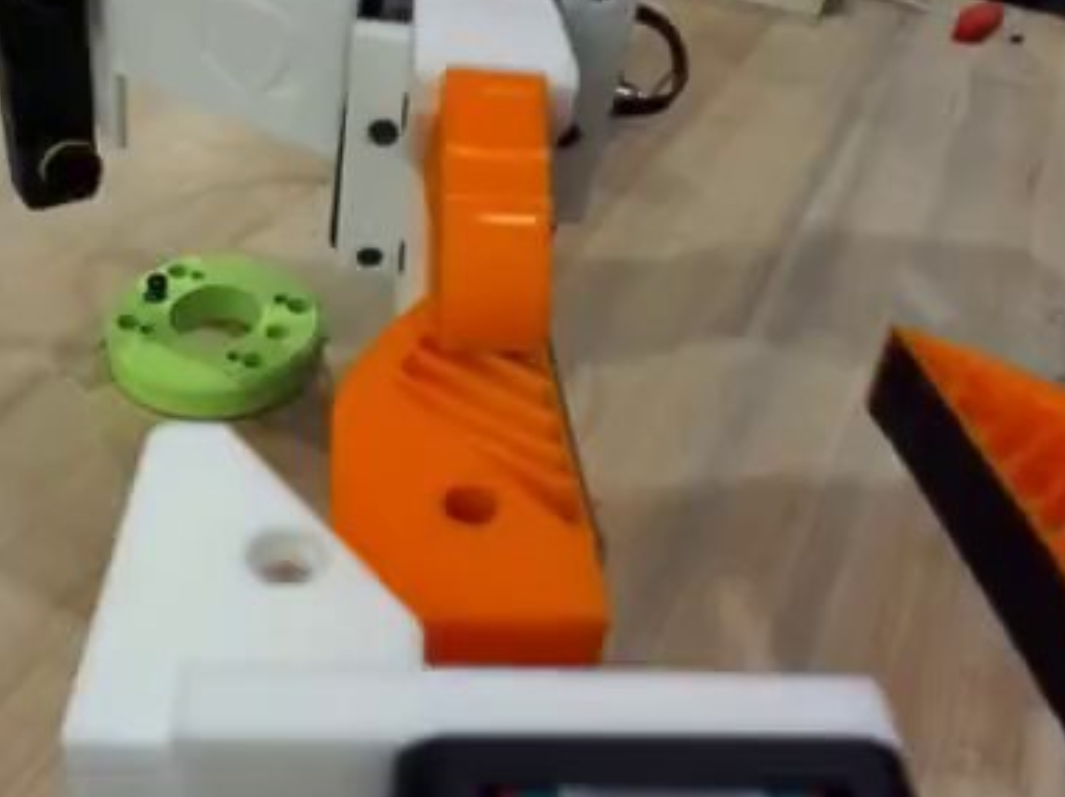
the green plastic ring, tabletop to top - 0.022 meters
